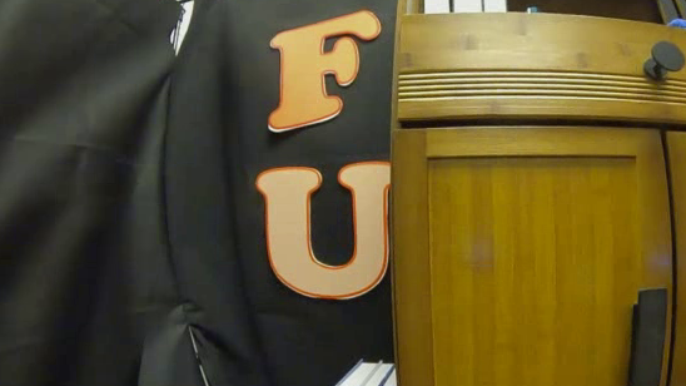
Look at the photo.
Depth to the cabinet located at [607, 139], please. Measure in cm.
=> 32.1
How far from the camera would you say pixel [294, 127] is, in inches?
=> 35.2
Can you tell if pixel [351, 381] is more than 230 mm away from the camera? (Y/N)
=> Y
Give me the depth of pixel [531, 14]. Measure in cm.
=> 37.3
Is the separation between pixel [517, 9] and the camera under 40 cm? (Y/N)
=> N
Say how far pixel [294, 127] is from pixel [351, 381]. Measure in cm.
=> 61.0
